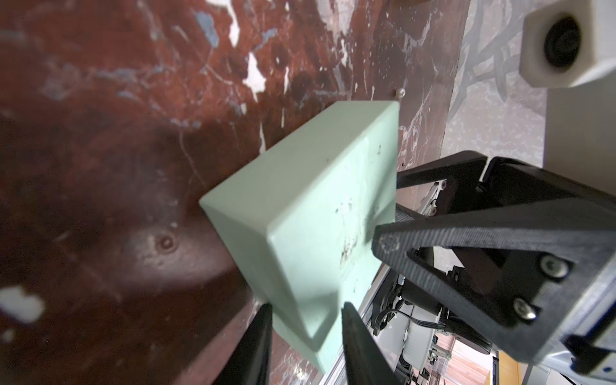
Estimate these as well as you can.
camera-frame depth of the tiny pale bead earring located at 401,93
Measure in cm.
Roughly 19.5 cm.

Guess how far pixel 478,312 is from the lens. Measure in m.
0.096 m from the camera.

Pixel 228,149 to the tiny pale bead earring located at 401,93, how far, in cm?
About 17.8 cm, straight-line.

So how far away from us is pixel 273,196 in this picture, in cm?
I'd say 6.4 cm.

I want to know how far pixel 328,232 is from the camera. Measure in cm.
Approximately 7.6 cm.

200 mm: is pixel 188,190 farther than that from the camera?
No

